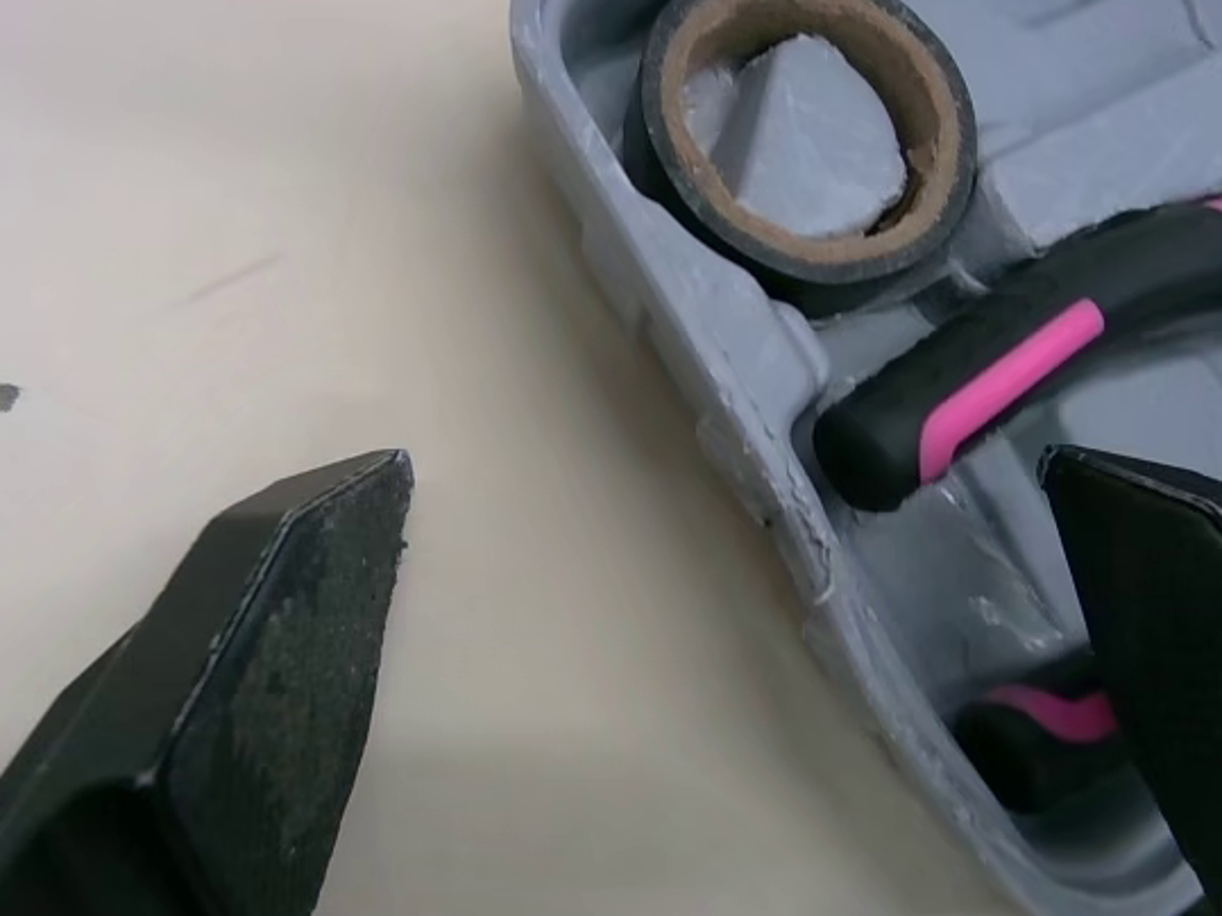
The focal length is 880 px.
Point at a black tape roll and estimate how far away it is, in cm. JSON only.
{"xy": [744, 7], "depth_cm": 10.4}
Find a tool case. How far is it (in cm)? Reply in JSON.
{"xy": [1157, 48], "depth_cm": 13.4}
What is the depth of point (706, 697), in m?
0.105
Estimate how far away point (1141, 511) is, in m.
0.081
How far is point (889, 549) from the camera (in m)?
0.109
